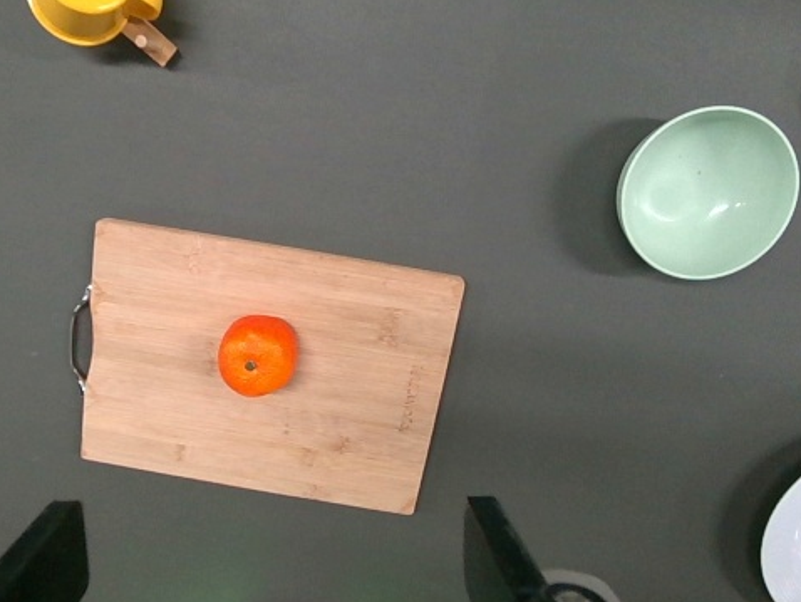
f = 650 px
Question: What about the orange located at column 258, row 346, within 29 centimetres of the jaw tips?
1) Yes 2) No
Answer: 2) No

